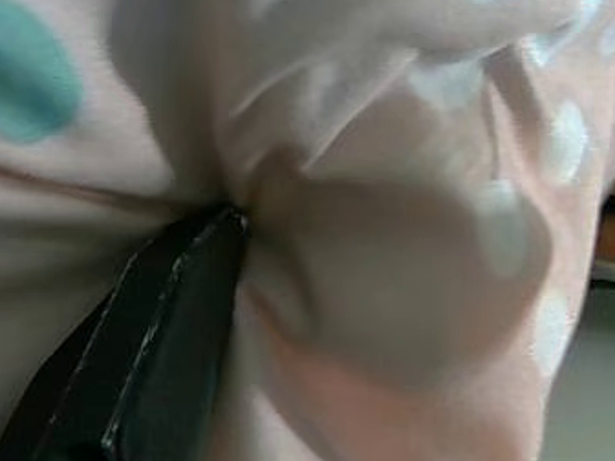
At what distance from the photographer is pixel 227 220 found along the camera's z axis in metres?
0.104

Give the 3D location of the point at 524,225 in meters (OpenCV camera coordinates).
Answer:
(0.030, -0.001, 0.102)

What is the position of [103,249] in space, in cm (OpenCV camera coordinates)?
(-2.5, 0.2, 9.6)

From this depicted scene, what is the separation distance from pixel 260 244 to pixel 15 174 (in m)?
0.038

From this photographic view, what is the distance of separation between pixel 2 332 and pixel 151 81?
32mm

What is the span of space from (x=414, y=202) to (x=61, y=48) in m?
0.047

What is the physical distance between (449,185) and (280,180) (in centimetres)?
2.3

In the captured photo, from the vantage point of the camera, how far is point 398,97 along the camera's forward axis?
9.1 centimetres

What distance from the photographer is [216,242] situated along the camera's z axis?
0.101m

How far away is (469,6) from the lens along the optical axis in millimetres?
83

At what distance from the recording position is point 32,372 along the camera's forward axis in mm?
87

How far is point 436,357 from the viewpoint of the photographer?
0.338 feet

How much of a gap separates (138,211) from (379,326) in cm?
3.5

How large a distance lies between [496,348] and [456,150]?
2.9 cm

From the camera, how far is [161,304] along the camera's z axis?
0.279 feet

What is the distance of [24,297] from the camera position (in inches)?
3.53

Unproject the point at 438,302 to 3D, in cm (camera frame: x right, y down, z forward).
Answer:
(1.8, 1.0, 10.2)

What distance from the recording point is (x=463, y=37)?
8.6 centimetres
